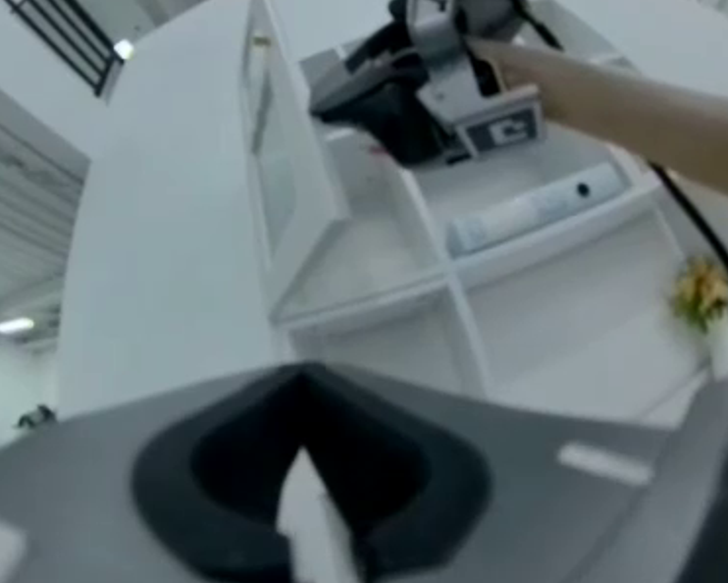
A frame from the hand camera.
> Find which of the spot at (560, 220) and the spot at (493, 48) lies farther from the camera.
the spot at (560, 220)
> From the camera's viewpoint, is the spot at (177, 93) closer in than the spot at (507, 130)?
no
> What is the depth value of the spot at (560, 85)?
14.9 cm
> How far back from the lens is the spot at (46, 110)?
72.0 cm
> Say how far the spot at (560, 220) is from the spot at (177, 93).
156.9 cm
